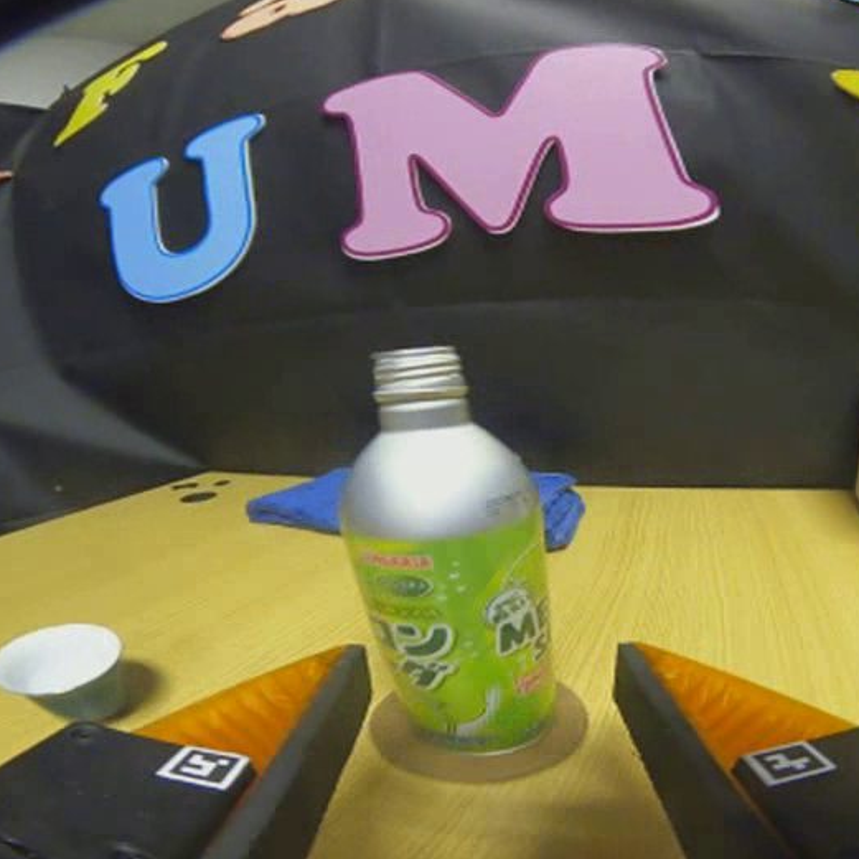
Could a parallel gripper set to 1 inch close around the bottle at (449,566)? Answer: no
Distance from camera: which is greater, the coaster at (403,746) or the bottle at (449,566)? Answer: The farther one is the coaster.
